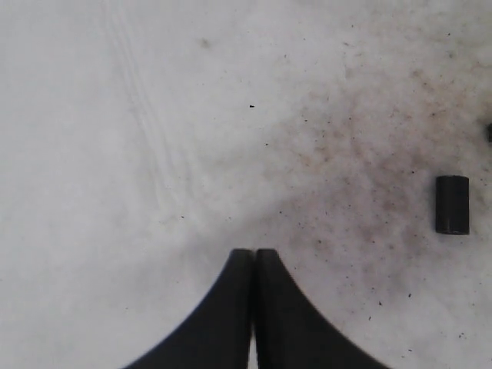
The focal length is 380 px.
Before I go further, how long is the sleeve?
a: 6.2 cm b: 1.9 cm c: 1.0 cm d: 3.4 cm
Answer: d
